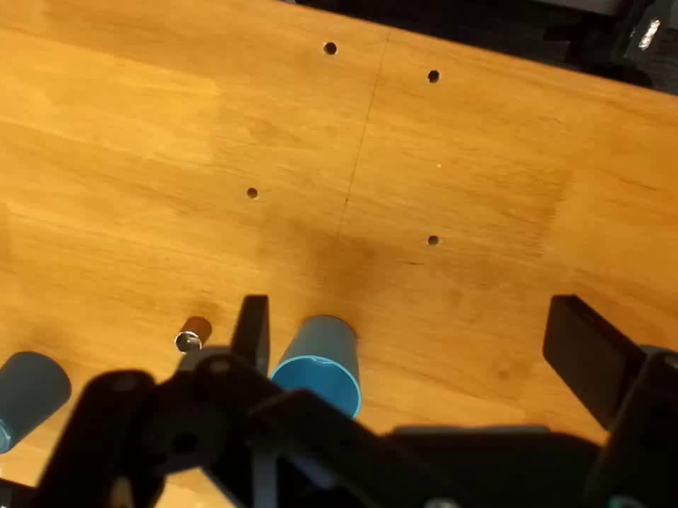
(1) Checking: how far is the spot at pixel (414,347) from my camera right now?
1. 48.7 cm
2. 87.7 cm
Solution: 1.
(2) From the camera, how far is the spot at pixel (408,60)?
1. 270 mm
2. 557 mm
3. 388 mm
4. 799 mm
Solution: 3.
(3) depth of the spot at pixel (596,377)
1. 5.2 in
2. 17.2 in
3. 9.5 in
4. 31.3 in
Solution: 1.
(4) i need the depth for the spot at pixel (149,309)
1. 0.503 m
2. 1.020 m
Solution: 1.
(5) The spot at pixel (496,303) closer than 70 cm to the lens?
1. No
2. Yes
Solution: 2.
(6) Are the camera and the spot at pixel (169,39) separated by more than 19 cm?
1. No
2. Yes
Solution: 2.
